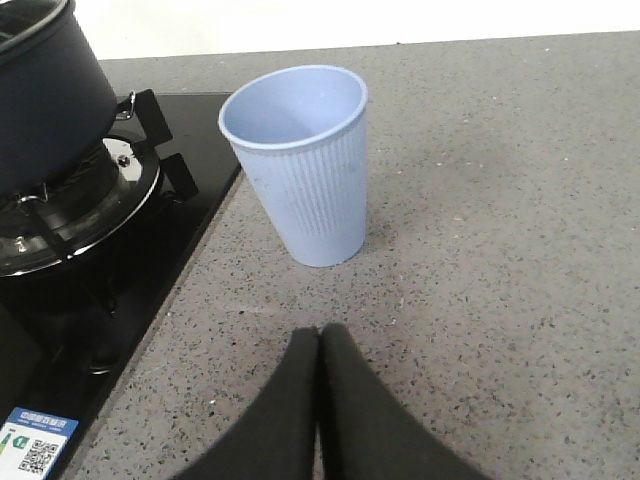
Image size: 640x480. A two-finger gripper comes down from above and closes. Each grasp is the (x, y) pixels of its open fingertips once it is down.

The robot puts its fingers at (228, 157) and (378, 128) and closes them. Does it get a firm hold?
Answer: Yes

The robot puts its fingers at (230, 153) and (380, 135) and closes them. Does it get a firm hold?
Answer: Yes

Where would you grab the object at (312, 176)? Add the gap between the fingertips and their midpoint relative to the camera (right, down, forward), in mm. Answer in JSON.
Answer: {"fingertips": [[228, 165], [378, 128]], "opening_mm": 90, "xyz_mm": [-12, -48, 285]}

